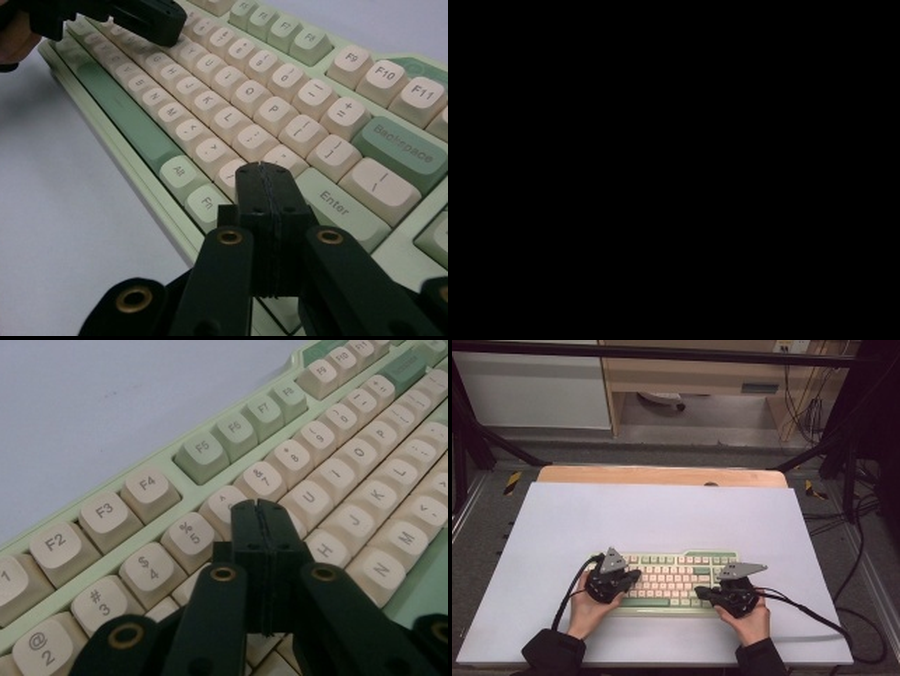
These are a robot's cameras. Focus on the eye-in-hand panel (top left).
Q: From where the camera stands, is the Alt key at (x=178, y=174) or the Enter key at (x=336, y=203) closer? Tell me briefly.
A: Should be the Enter key.
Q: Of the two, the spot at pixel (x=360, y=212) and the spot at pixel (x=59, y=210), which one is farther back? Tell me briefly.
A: The spot at pixel (x=59, y=210), by depth.
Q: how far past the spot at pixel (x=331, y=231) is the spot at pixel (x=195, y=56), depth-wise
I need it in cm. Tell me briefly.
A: Estimated 12.4 centimeters.
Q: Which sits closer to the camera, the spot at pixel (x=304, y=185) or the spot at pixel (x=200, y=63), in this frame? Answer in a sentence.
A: That would be the spot at pixel (x=304, y=185).
